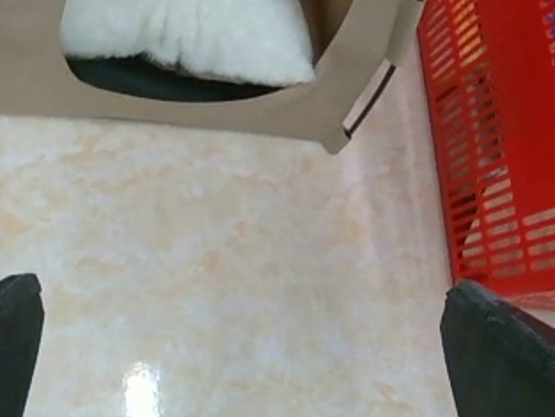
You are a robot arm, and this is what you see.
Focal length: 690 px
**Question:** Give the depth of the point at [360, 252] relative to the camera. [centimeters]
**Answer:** 72.6 centimeters

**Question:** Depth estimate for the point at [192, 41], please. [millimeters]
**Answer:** 590 millimeters

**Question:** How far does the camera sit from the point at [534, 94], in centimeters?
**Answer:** 69.0 centimeters

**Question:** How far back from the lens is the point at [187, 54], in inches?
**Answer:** 23.5 inches

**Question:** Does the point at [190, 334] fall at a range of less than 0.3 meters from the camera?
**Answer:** no

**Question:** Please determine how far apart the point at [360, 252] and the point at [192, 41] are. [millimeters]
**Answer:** 281 millimeters

